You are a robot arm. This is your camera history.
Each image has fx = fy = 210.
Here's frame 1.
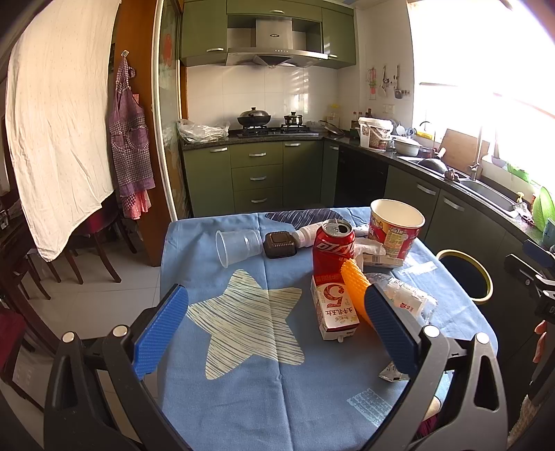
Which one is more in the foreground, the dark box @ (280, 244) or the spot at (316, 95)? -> dark box @ (280, 244)
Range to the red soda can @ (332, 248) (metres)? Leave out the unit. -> 0.34
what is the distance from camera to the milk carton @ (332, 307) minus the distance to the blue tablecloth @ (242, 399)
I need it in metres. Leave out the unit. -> 0.10
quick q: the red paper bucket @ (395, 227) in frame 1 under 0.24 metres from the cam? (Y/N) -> N
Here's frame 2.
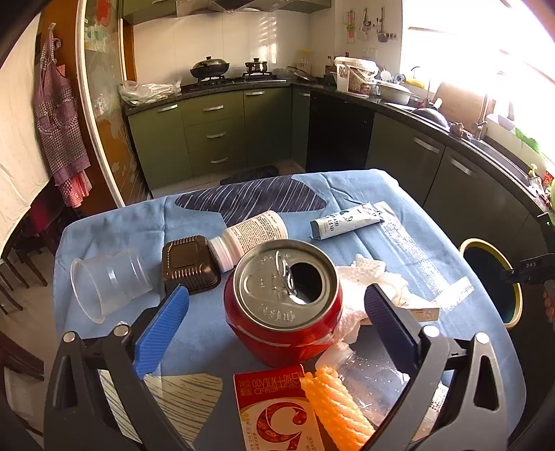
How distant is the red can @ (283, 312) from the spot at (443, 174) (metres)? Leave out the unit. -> 0.84
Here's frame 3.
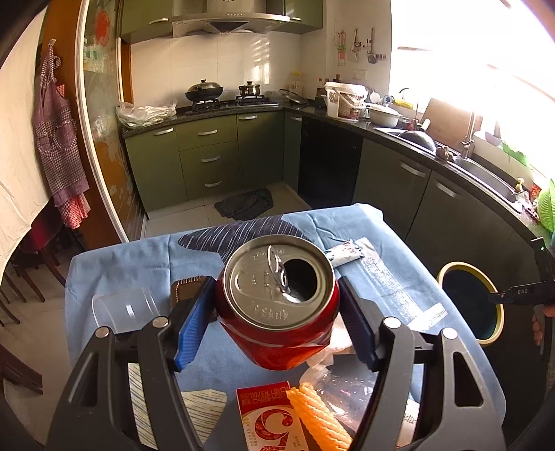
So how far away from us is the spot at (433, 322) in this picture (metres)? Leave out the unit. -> 0.23
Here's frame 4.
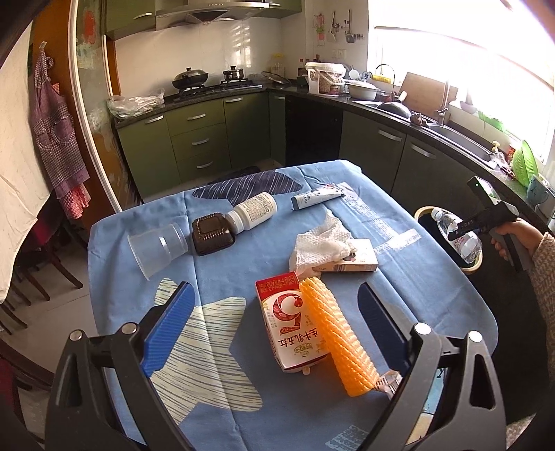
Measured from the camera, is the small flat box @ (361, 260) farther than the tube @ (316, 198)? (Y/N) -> N
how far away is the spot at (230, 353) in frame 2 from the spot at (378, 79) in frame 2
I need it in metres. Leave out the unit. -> 1.57
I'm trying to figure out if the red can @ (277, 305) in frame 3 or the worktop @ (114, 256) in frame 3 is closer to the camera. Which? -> red can
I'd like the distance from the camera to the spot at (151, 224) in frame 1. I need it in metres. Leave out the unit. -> 1.28
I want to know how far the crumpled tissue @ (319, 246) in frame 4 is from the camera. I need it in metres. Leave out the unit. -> 0.28
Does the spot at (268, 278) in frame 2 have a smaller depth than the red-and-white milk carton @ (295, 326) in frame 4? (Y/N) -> Y
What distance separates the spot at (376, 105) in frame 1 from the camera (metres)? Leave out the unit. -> 1.67
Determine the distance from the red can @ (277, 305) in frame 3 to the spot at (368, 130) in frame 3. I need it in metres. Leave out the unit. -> 1.02
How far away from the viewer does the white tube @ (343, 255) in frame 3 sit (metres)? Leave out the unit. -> 0.33
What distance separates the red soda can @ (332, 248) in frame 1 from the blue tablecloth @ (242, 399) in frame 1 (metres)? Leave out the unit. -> 0.27
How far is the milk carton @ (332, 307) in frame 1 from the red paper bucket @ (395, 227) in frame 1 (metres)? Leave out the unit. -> 0.20
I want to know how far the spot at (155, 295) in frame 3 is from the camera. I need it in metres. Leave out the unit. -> 0.27
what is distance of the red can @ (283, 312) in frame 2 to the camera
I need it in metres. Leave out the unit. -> 0.09
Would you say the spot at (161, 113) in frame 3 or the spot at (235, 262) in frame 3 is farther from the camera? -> spot at (161, 113) in frame 3
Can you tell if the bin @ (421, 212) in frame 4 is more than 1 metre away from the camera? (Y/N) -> N
